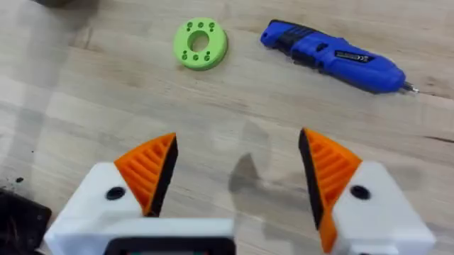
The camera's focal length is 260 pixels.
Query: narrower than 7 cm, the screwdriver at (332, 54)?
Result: Yes.
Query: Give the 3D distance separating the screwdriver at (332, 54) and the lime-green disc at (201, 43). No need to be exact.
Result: Roughly 21 cm.
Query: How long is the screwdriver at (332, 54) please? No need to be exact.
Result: Roughly 23 cm.
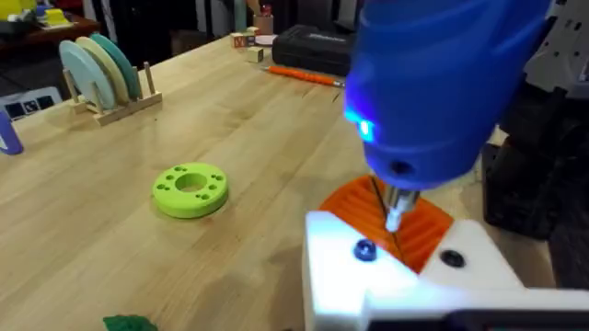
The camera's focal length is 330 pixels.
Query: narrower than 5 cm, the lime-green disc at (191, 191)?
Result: No.
